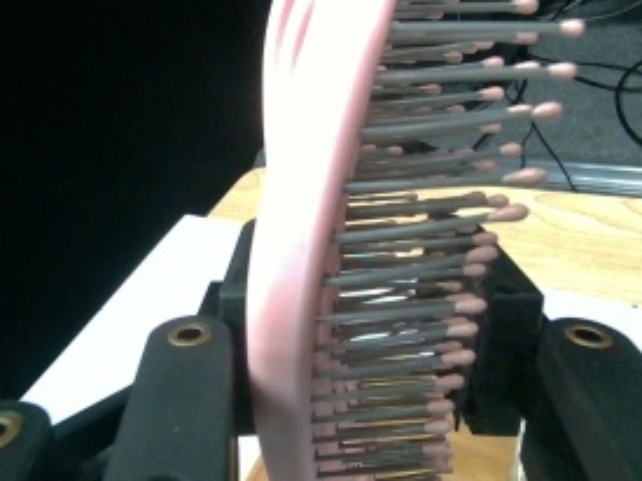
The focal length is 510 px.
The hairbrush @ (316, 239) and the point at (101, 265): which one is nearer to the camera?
the hairbrush @ (316, 239)
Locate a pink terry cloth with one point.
This photo doesn't show any pink terry cloth.
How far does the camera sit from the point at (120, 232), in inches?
around 46.2 inches
